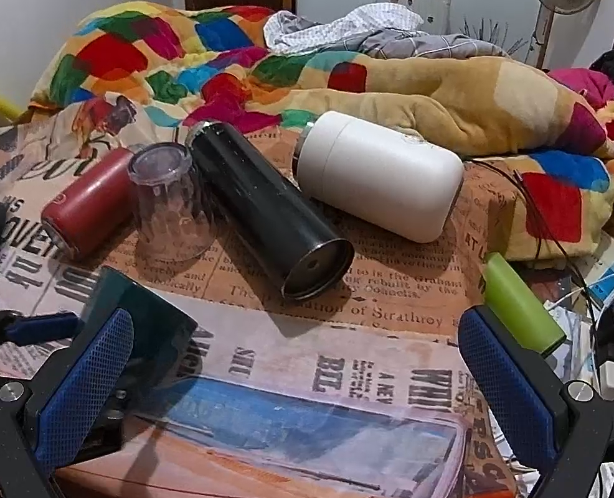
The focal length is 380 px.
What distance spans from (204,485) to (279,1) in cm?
283.0

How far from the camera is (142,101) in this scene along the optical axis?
0.677 m

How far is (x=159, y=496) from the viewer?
196 mm

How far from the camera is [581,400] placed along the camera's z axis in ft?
0.224

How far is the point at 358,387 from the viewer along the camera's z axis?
252 mm

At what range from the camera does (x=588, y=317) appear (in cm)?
48.2

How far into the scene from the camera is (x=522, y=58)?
1.708 m

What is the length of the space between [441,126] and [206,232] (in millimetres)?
464

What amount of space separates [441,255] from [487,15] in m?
2.049

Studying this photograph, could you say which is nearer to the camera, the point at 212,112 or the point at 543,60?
the point at 212,112

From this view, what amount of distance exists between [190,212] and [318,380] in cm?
16.4

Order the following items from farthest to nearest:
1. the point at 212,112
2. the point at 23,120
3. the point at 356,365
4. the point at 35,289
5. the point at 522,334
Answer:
1. the point at 23,120
2. the point at 212,112
3. the point at 522,334
4. the point at 35,289
5. the point at 356,365

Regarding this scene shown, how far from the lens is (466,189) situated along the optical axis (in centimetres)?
42.2

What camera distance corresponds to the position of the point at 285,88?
0.756m

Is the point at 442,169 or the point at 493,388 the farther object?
the point at 442,169

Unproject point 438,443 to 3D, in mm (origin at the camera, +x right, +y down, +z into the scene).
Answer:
(87, 131, 222)

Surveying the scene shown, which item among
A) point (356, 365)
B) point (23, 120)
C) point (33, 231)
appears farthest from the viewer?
point (23, 120)

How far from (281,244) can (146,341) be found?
0.112 m

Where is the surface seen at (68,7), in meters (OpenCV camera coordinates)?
(-1.184, -1.161, 1.351)

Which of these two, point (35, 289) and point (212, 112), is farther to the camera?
point (212, 112)

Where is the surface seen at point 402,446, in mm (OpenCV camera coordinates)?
(62, 130, 223)

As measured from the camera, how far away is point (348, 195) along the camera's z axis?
0.318 meters

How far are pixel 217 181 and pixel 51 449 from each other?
0.896 ft
